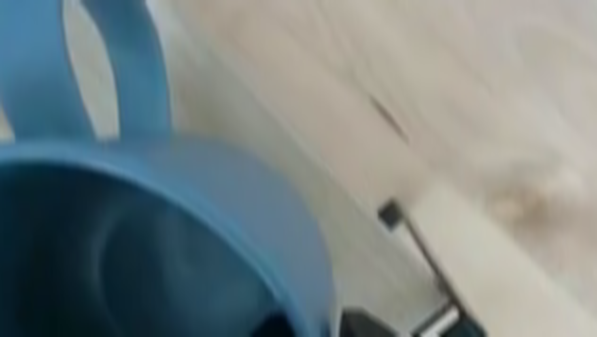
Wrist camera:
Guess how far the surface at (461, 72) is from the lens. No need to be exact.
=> approx. 31 centimeters
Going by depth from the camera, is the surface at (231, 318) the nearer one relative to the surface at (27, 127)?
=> no
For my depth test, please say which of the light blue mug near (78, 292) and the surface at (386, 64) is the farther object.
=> the surface at (386, 64)
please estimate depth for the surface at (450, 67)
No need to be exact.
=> approx. 31 centimeters
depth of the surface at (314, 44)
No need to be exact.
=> approx. 31 centimeters
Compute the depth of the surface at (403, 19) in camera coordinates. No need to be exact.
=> approx. 31 centimeters
